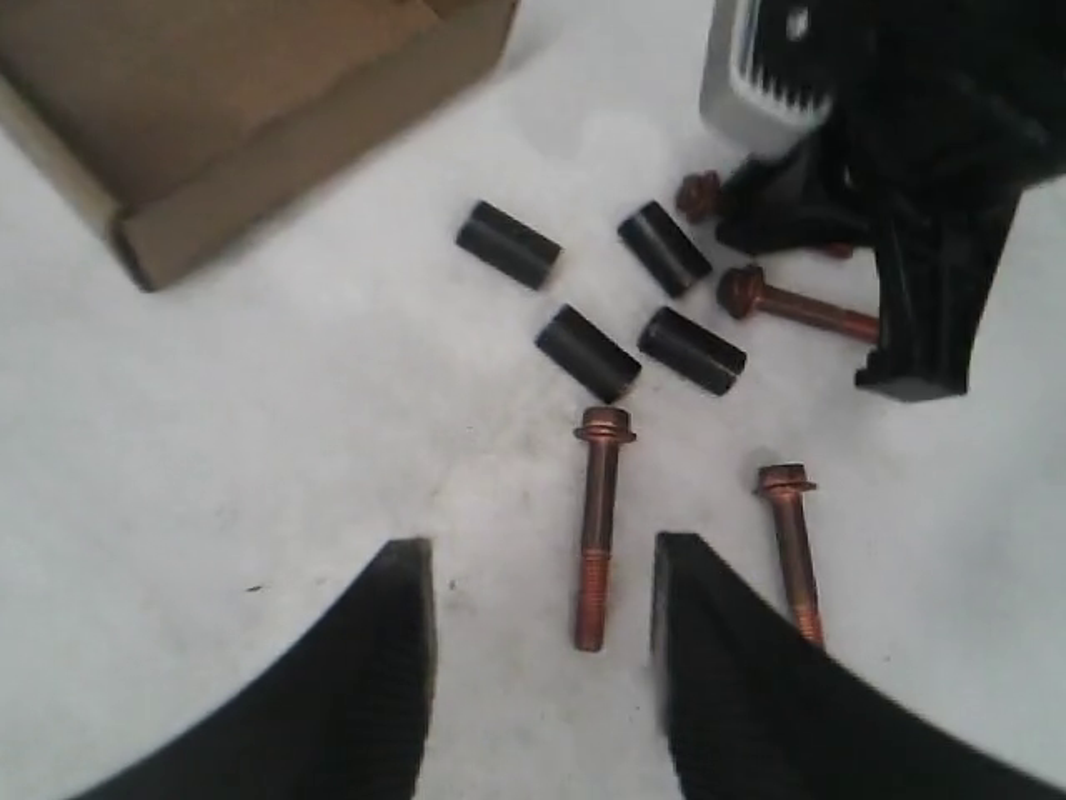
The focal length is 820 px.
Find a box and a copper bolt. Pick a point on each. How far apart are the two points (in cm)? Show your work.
Box: at (179, 117), depth ≈ 24.9 cm
Copper bolt: at (605, 429), depth ≈ 24.3 cm
Offset in the image plane ≈ 15.8 cm
Depth offset = 24.9 − 24.3 = 0.6 cm
Straight-line distance = √(offset in the image plane² + depth offset²) = √(15.8² + 0.6²) = 15.8 cm
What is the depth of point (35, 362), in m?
0.22
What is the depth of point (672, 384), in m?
0.26
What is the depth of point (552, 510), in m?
0.24
